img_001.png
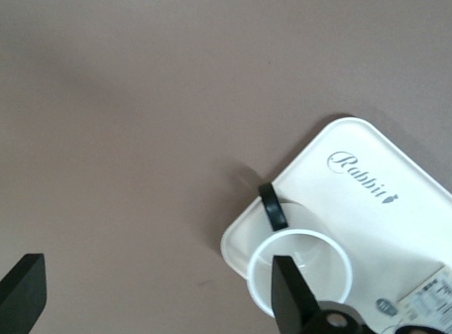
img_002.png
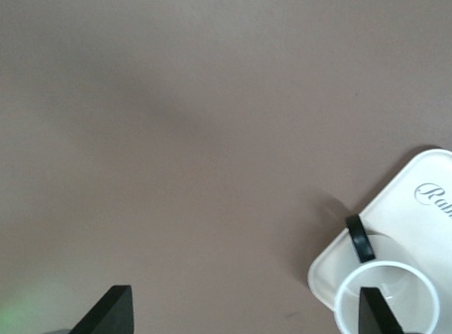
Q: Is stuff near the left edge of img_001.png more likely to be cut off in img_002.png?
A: No
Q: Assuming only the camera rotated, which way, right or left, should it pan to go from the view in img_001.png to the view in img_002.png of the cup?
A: Left
